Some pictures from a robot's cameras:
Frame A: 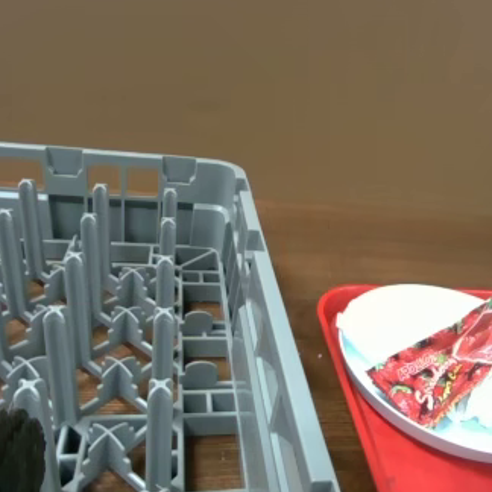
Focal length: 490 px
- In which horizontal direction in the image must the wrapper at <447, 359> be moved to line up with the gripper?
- Left.
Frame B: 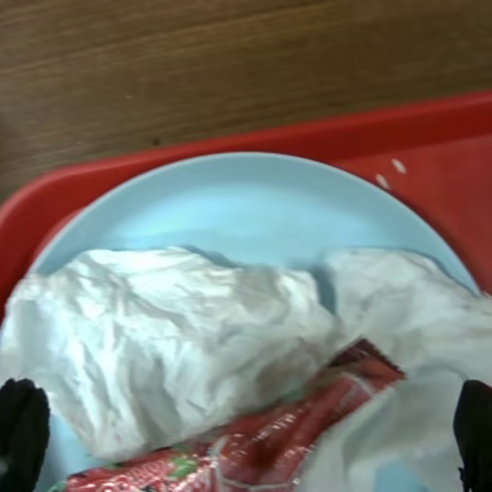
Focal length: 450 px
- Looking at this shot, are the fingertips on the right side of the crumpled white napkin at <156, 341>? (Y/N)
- Y.
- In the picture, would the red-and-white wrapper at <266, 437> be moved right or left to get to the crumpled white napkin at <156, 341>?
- Left.
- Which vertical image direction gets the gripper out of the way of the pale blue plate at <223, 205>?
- Down.
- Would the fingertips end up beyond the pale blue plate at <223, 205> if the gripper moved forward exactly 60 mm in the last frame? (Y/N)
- N.
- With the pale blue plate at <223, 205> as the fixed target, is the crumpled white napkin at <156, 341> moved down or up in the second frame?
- Up.
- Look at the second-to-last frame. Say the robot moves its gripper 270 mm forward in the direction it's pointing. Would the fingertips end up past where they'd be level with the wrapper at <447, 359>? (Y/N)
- Y.
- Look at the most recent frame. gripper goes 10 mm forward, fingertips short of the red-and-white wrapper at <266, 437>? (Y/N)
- Y.
